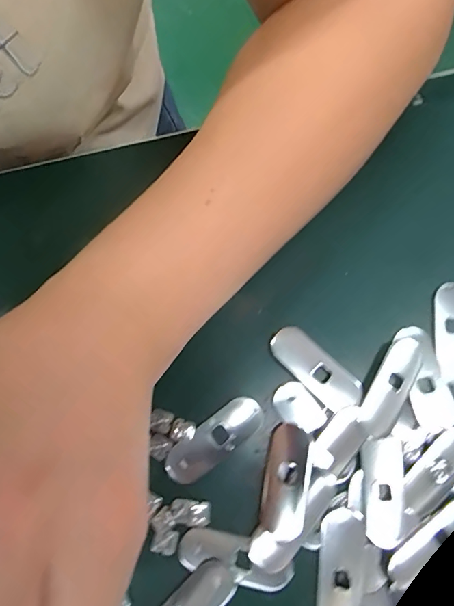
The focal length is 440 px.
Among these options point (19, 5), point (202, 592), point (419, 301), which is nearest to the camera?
point (19, 5)

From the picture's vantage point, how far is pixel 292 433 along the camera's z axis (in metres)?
0.208

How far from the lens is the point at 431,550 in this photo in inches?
7.67

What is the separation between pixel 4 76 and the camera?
17.8cm

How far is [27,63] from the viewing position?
0.179 m

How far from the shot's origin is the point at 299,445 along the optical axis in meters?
0.206

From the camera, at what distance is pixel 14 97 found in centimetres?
18.7

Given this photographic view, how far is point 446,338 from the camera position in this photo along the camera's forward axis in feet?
0.722

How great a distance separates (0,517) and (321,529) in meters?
0.153

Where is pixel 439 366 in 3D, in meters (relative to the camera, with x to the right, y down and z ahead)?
(0.105, 0.032, 0.216)

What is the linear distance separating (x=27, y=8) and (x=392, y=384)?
22.0cm

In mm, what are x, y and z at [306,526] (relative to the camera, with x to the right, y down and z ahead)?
(36, 101, 198)

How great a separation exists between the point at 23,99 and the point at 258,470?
198 millimetres

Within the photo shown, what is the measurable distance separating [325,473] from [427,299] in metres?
0.103

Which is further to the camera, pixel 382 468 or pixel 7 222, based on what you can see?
pixel 7 222

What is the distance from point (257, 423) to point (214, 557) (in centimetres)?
6.1

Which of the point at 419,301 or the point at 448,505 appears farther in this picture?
the point at 419,301

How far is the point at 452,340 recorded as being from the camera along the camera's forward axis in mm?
220

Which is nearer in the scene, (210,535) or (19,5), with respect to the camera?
(19,5)

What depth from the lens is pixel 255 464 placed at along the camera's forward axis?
20.8cm

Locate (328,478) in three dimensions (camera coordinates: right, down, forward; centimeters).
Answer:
(4.7, 8.1, 20.3)

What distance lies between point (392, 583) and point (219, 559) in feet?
0.251

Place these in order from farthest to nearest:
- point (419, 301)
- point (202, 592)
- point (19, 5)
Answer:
point (419, 301), point (202, 592), point (19, 5)
